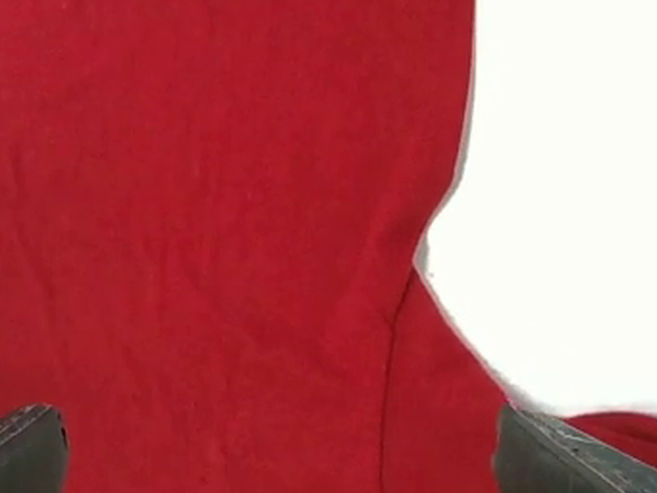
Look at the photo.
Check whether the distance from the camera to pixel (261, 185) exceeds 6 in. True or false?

True.

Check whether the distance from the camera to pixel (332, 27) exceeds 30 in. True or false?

False.

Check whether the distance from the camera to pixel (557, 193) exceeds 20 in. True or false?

False.

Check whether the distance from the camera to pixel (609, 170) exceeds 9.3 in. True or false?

True.

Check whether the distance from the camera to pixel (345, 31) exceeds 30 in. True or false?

False.

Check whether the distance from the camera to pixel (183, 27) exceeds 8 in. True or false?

True.

